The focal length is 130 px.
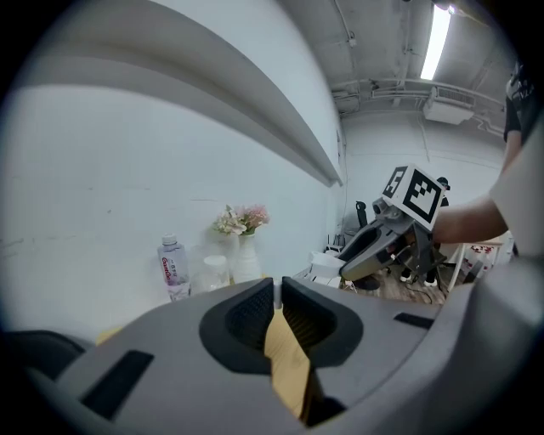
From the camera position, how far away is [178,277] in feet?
0.754

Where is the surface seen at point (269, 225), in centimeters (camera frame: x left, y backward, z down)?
(2.8, -66.5, 5.3)

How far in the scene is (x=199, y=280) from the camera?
35.4 cm

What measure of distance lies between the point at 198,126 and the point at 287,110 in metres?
0.403

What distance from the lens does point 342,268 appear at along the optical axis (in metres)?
0.175

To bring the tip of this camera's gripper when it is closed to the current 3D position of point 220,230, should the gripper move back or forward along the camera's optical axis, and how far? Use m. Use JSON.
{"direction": "forward", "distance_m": 0.240}

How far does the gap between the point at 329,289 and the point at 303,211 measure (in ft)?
3.308

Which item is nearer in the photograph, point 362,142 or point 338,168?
point 338,168

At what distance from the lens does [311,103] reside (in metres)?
0.670

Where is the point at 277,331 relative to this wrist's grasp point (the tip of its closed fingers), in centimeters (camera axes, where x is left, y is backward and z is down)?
(0.0, -14.0, 23.3)

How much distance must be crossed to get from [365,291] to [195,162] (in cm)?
199.4

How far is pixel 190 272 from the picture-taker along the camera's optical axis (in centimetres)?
33.4

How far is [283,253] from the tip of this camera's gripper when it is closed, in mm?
733

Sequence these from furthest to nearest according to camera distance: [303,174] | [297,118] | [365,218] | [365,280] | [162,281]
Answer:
[365,218] > [365,280] > [303,174] > [297,118] > [162,281]

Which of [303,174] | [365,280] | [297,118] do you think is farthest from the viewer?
[365,280]

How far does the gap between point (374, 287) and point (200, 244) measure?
6.483 feet

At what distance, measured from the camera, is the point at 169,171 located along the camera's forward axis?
273mm

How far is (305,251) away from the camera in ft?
3.851

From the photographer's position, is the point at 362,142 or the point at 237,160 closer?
the point at 237,160

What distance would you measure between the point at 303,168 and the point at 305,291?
3.446 feet

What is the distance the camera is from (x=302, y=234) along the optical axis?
3.478 feet

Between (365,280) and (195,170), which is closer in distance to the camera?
(195,170)

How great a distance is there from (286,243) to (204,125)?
766 mm

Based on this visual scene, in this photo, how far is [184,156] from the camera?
0.990 ft

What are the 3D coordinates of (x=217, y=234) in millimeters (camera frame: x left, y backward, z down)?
(196, -414, 64)

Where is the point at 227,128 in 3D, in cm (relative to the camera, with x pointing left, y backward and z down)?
(17.4, -40.5, -32.2)

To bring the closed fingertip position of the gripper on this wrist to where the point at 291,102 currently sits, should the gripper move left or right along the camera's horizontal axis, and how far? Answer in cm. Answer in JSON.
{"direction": "right", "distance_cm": 6.3}
